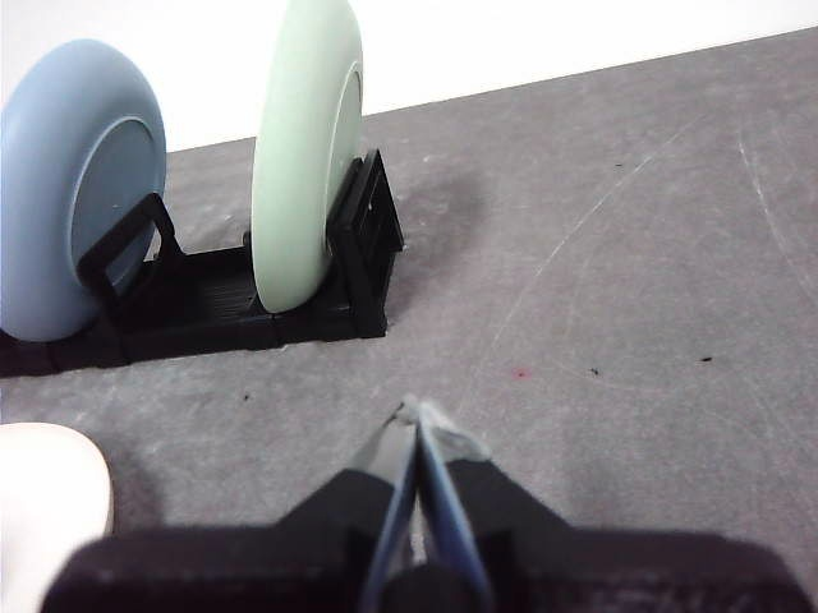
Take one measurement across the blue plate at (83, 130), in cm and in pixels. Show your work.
Actual span ~ 17.6 cm
Opposite edges: (83, 41), (83, 327)
Span in the image = 327 - 41 = 286 px
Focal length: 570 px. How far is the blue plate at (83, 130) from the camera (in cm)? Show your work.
Distance from the camera = focal length * actual span / span in the image = 570 * 17.6 / 286 = 35.1 cm
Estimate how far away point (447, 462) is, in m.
0.098
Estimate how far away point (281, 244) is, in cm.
29.0
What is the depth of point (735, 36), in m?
0.677
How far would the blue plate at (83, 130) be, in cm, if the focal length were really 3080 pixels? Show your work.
Distance from the camera = focal length * actual span / span in the image = 3080 * 17.6 / 286 = 189.5 cm
